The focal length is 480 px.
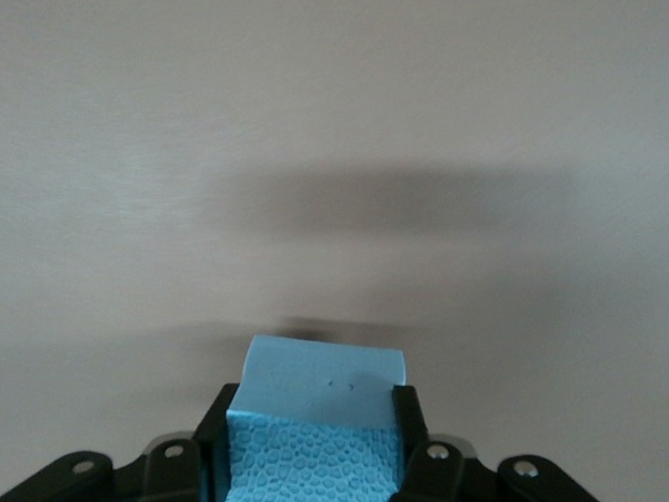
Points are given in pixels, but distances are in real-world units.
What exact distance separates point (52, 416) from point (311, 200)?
0.505ft

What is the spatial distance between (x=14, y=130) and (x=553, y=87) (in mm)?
243

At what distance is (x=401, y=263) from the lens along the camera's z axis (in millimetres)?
227

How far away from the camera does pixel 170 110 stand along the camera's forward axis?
21.1 centimetres

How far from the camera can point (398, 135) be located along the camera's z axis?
22.0 cm

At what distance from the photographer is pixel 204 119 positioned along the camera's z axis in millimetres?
213

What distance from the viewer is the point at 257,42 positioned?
0.692 ft

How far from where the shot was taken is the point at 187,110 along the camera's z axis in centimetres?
21.2

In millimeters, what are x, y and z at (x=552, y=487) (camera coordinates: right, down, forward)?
(46, 50, 100)

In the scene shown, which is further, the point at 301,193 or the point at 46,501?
the point at 301,193

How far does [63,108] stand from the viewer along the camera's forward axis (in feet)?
0.68

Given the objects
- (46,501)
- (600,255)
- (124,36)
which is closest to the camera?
(46,501)

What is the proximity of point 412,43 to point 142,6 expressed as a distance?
119 mm

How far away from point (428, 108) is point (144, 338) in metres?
0.17

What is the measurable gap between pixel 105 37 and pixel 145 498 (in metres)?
0.19

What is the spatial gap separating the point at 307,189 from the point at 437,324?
3.53 inches

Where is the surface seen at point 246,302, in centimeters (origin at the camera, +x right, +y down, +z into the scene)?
(-4.1, 2.4, 22.3)

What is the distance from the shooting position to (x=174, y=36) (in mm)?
208

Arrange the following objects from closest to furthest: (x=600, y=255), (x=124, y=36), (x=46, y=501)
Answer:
(x=46, y=501) < (x=124, y=36) < (x=600, y=255)

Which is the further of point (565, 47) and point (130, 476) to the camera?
point (565, 47)

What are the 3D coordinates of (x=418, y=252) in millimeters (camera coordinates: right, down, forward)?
(40, 1, 227)

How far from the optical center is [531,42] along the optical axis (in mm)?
219
